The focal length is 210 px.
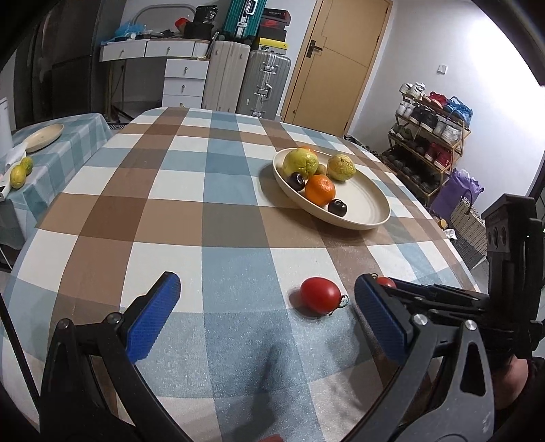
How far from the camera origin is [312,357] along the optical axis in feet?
0.527

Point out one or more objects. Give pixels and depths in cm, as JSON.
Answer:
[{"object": "oval tomato", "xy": [321, 294], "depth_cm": 19.0}, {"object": "fruit plate", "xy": [370, 207], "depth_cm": 39.0}, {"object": "checked tablecloth", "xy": [170, 211], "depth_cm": 25.8}]

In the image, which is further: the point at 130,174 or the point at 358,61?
the point at 358,61

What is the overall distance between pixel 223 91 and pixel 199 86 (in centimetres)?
25.0

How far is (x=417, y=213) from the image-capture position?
472mm

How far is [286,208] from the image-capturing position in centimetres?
32.8

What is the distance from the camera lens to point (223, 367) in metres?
0.137

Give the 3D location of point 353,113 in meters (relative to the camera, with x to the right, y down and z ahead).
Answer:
(1.298, -1.513, 2.714)

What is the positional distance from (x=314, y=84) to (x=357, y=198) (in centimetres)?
261.9

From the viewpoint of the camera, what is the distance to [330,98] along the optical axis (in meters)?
2.520

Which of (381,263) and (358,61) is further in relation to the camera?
(358,61)

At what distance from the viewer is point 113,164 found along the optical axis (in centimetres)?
30.0

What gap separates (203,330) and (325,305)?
0.118 m

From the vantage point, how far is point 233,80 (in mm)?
1724

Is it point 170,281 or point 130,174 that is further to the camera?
point 130,174

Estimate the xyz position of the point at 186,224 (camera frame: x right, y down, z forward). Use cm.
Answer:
(-10.1, 1.4, 24.9)

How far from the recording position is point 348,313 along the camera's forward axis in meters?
0.207

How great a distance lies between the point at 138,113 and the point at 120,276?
255.9 centimetres
